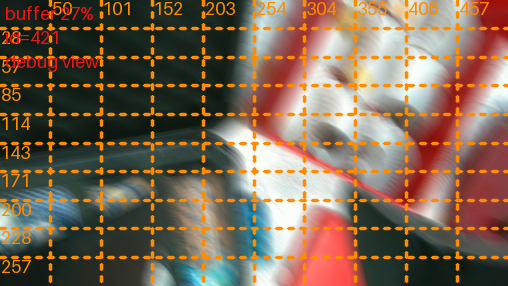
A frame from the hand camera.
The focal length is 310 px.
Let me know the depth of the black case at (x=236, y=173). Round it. ~10 inches
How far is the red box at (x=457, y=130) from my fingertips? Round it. ~11 inches
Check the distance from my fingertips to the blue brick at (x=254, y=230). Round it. ~7 inches
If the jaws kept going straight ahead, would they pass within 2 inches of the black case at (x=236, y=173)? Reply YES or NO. NO
